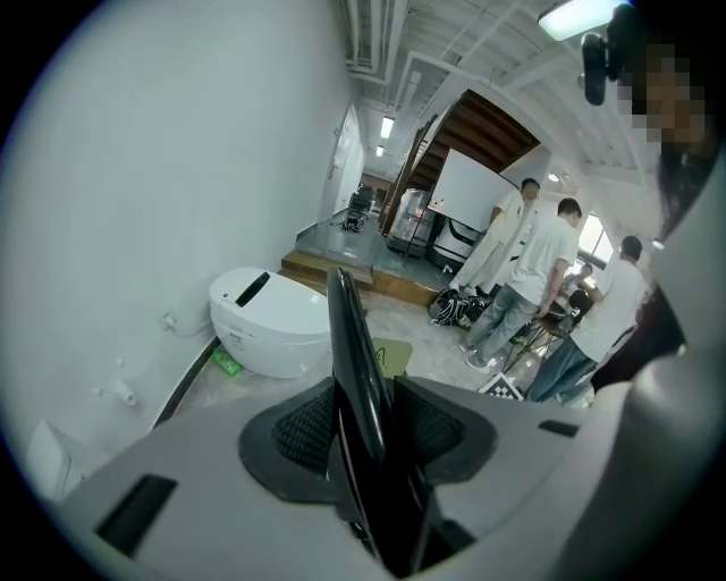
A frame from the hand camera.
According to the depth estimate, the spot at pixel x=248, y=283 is 0.76 m from the camera.
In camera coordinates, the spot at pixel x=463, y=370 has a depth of 1.42 m.
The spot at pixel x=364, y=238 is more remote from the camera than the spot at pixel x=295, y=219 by 1.28 m.
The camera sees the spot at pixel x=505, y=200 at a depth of 1.82 m.
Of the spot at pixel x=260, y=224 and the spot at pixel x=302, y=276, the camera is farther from the spot at pixel x=302, y=276.
